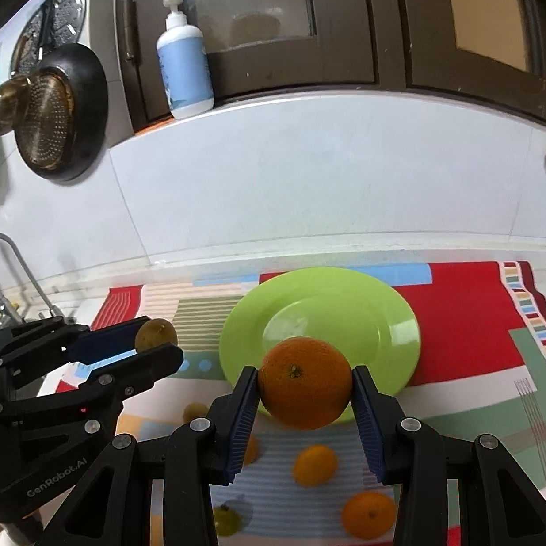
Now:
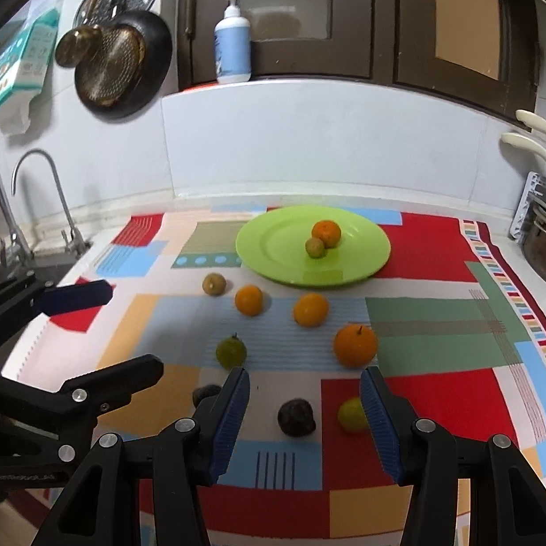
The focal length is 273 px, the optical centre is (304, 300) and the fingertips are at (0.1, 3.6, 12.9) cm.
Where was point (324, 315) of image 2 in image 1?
[331, 472]
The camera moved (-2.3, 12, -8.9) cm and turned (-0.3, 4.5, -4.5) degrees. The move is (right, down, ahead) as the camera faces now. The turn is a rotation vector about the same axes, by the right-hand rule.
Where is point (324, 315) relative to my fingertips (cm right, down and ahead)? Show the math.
In image 1: (331, 472)
Lens distortion: too large to triangulate
Estimated depth: about 27.1 cm
Right of the camera = (x - centre x) * depth / focal length = (324 - 304) * 27.1 / 273 = 2.0 cm
Down from the camera = (y - centre y) * depth / focal length = (315 - 300) * 27.1 / 273 = 1.5 cm
From the fingertips = (right, down, depth) - fingertips = (2.0, 1.5, 27.1) - (0.1, 3.6, 12.9) = (1.9, -2.1, 14.2) cm
Would the fingertips close on that exact spot? no
